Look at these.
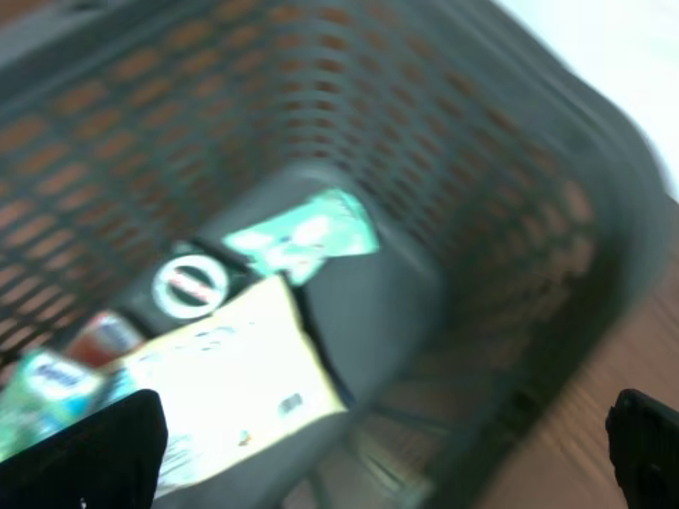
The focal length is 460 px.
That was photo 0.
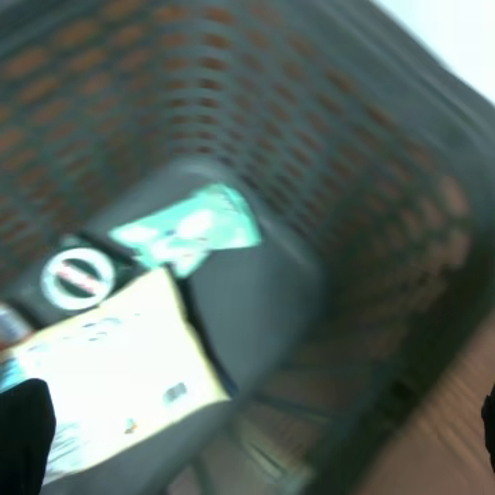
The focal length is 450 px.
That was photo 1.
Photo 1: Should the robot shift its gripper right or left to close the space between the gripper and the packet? left
